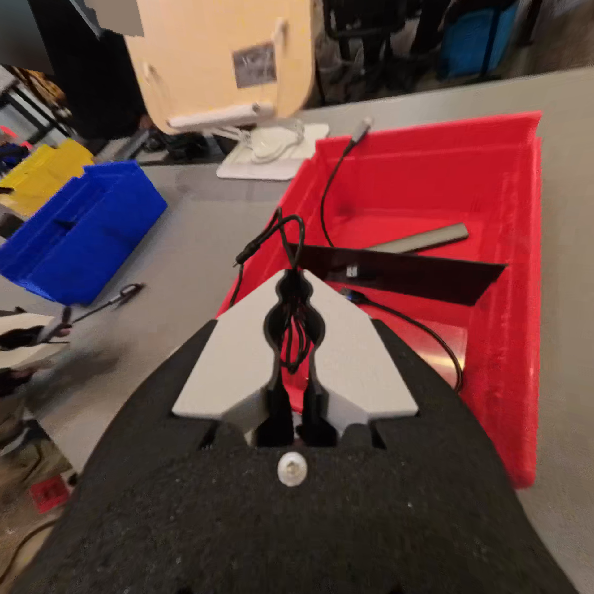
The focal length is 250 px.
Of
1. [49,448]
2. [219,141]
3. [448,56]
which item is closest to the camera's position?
[49,448]

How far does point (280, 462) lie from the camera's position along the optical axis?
0.051 meters

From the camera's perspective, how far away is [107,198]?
0.454 metres

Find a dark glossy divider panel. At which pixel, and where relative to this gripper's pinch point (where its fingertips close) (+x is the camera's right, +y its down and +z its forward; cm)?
(402, 273), offset (10.3, -0.8, 9.0)

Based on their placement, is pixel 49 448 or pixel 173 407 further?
pixel 49 448

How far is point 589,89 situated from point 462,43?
5.441 ft

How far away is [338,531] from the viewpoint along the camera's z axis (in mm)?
42

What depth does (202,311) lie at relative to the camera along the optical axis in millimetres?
368

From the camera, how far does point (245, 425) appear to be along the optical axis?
0.226 ft

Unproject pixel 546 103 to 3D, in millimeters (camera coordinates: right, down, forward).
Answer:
(349, -270, 348)

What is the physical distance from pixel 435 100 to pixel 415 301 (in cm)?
40.3

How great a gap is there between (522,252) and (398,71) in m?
1.953

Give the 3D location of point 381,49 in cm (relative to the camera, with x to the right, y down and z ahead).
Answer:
(56.4, -164.9, 166.2)

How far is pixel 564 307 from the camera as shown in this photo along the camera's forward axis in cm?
22.3

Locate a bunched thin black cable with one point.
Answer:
(290, 244)

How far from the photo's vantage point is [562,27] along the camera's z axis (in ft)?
4.745

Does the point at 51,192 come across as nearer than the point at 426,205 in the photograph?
No

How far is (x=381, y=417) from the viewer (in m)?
0.063

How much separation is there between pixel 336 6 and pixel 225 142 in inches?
58.98
